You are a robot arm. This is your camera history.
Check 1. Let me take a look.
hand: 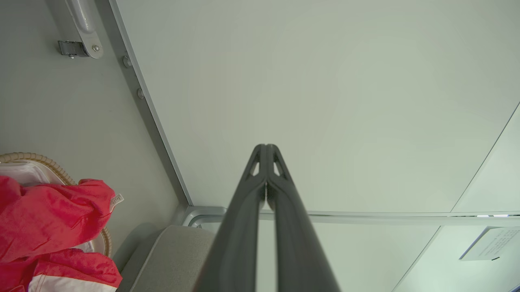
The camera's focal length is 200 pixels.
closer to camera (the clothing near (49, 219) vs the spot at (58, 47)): the clothing near (49, 219)
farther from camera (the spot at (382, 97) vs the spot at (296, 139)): the spot at (296, 139)
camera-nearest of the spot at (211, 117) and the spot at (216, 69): the spot at (216, 69)
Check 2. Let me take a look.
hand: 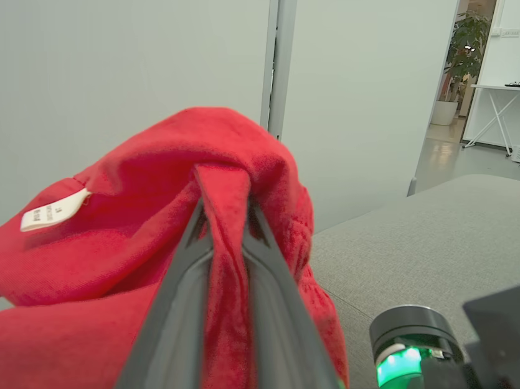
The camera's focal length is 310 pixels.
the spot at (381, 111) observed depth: 111.9 cm
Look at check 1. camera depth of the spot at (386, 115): 57.8 cm
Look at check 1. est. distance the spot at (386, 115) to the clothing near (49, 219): 77.6 cm
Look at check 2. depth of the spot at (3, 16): 34.6 cm
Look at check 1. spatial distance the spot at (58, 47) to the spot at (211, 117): 40.9 cm
